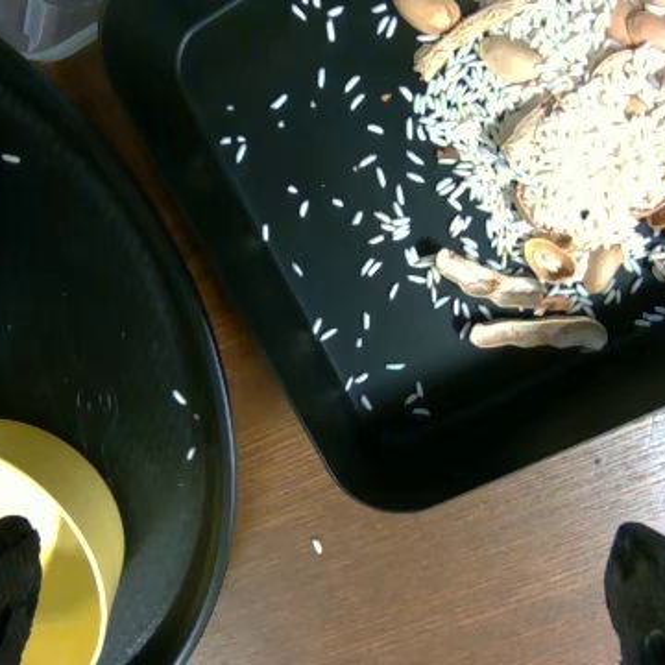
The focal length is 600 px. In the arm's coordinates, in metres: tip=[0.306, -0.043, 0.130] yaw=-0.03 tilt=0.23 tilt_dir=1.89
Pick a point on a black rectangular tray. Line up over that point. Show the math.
Black rectangular tray: pixel (204, 58)
Where the gripper would land: (350, 348)
Gap right in the image ≈ -0.051 m
Gap up in the image ≈ 0.102 m
Image right, in the arm's axes = (cos(yaw), sin(yaw)) = (cos(-0.03), sin(-0.03)) = (1.000, -0.030)
Image up, in the arm's axes = (-sin(yaw), cos(yaw)) = (0.030, 1.000)
Move = gap right * image right + gap up * image up = -0.051 * (1.000, -0.030) + 0.102 * (0.030, 1.000) = (-0.048, 0.104) m
New position = tip + move = (0.306, -0.043) + (-0.048, 0.104) = (0.258, 0.061) m
Distance to move = sqrt((-0.048)^2 + 0.104^2) = 0.115 m
Lined up before moving (within 0.02 m)? 0.115 >= 0.02, so no
